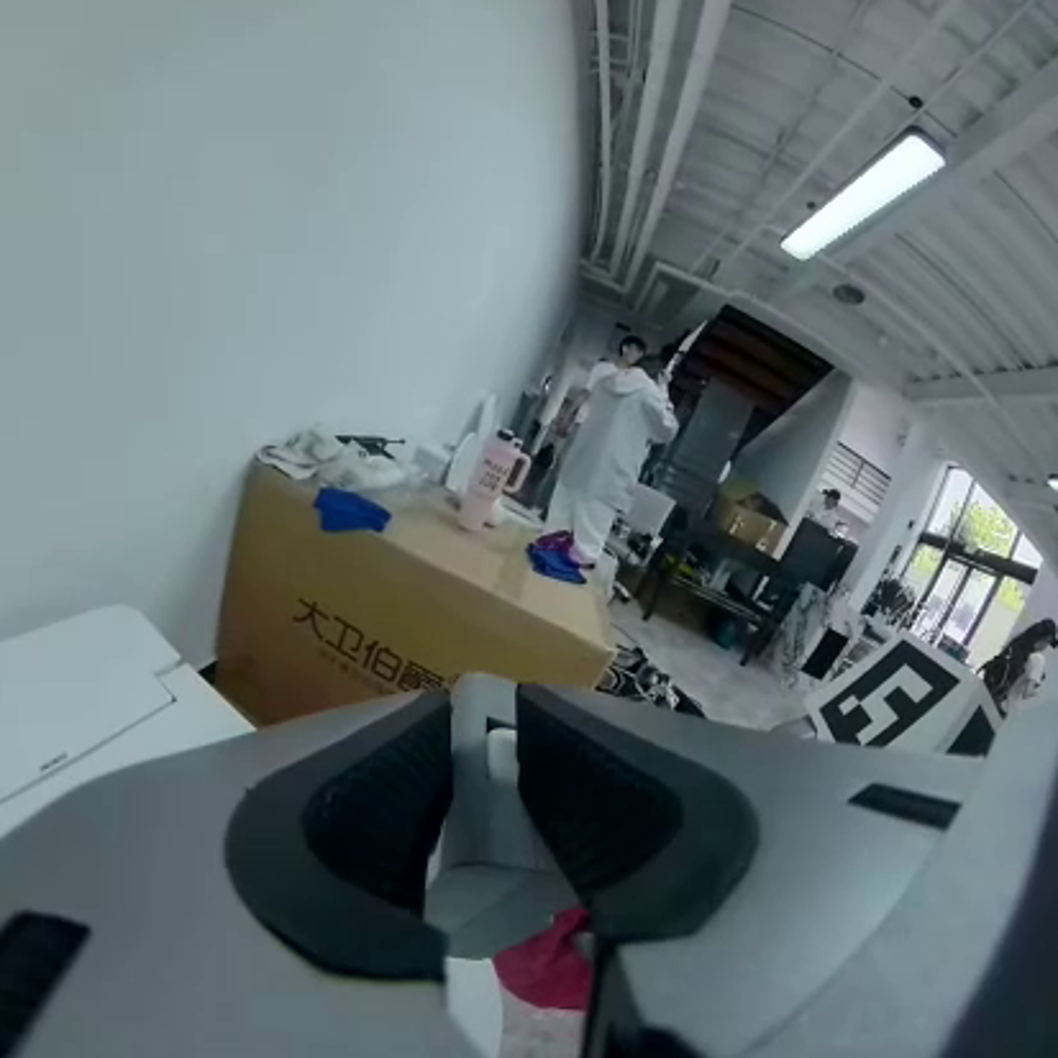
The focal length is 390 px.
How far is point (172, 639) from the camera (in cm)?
67.8
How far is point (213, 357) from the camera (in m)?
0.531
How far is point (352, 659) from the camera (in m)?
0.722
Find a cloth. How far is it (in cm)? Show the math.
Location: (347, 511)
Edge pixels: (318, 509), (388, 509)
Apparent size = 388 − 318 = 70 px
Actual size ≈ 13.2 cm
Depth = focal length × actual size ÷ apparent size = 390 × 13.2 ÷ 70 = 73.5 cm
